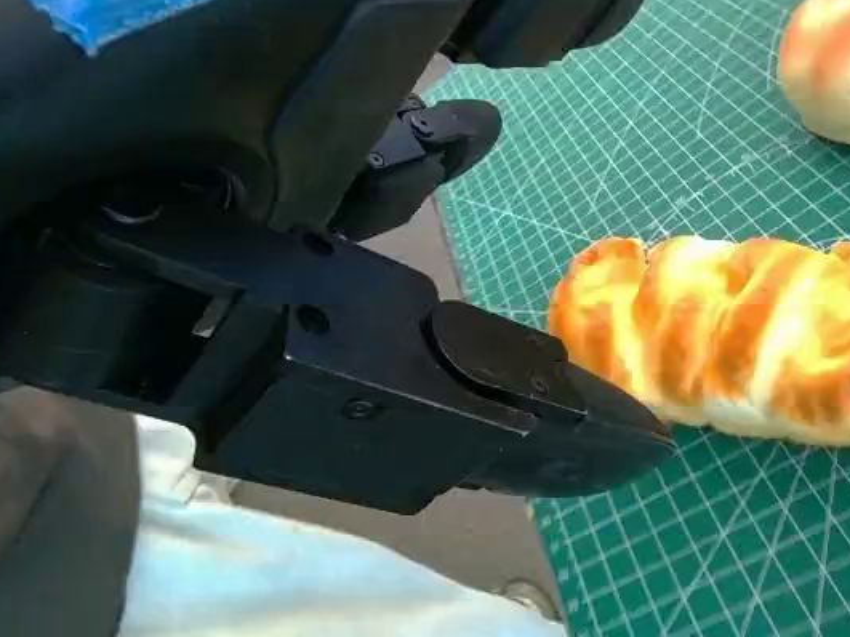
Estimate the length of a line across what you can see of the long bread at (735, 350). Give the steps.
Physical span ≈ 5.6 cm
Edges: (732, 434), (741, 242)
Apparent span = √((741 − 732)² + (434 − 242)²) = 192 px
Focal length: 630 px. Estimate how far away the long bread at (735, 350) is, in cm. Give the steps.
Distance from the camera = focal length × physical span ÷ apparent span = 630 × 5.6 ÷ 192 = 18.4 cm
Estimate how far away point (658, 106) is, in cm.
31.4
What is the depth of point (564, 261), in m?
0.293
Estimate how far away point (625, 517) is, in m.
0.208
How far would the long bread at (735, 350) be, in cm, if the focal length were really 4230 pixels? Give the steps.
Distance from the camera = focal length × physical span ÷ apparent span = 4230 × 5.6 ÷ 192 = 123.4 cm
